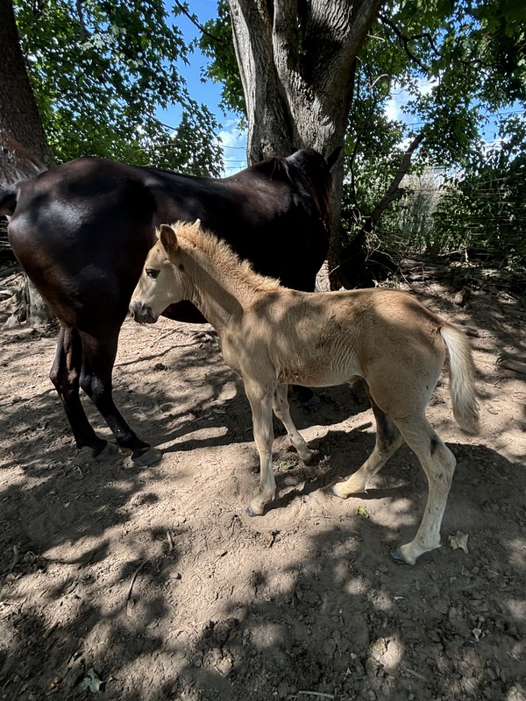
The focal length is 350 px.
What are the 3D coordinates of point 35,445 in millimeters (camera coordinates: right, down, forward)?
(-2385, 997, 3680)

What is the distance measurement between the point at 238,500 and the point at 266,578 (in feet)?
2.26

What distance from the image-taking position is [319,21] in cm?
433

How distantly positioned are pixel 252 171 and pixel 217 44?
6.65m

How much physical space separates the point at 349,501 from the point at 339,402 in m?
1.46

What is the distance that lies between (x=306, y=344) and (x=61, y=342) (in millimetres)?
2430

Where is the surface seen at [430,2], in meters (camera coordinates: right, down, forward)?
(2.45, -5.08, 5.11)

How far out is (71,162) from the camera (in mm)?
3098

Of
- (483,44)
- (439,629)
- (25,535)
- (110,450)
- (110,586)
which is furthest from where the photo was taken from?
(483,44)

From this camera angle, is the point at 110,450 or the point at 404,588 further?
the point at 110,450

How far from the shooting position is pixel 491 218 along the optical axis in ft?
19.7

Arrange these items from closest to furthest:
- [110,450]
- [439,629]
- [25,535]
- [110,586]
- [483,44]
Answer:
[439,629] < [110,586] < [25,535] < [110,450] < [483,44]

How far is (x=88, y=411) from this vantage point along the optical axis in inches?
164

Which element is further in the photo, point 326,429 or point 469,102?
point 469,102

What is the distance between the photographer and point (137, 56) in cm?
723

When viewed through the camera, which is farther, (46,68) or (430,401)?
(46,68)

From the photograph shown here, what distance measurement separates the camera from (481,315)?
5.43 meters

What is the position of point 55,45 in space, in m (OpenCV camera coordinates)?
(-4.26, -6.28, 7.21)

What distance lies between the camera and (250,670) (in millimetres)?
1802

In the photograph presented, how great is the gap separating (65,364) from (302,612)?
2.90 metres

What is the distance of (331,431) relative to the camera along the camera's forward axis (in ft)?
11.8

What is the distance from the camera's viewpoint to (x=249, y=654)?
187 cm

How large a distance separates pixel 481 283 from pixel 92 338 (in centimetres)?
602
